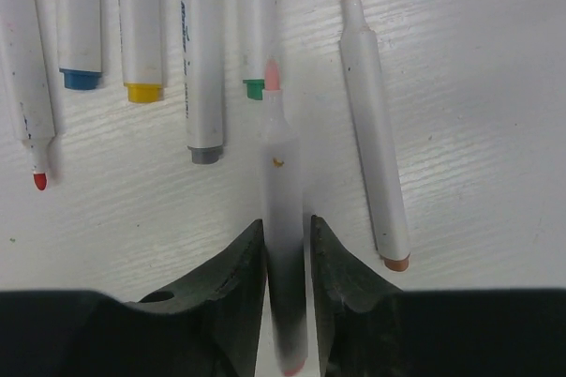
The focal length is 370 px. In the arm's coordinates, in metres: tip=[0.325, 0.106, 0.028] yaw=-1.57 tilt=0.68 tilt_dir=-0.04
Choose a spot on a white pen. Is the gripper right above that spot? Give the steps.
White pen: at (361, 60)
Going straight down, the gripper lands at: (288, 227)
Error right in the image ≈ 0.028 m
Error up in the image ≈ 0.064 m
Image right, in the arm's axes = (cos(yaw), sin(yaw)) = (cos(-1.57), sin(-1.57)) = (0.001, -1.000)
Image up, in the arm's axes = (-sin(yaw), cos(yaw)) = (1.000, 0.001)
Move = error right × image right + error up × image up = 0.028 × (0.001, -1.000) + 0.064 × (1.000, 0.001) = (0.064, -0.028) m
Target = tip + move = (0.325, 0.106) + (0.064, -0.028) = (0.389, 0.078) m
Distance to move = √(0.064² + (-0.028)²) = 0.070 m
Lined up (within 0.02 m)? 0.070 ≥ 0.02, so no
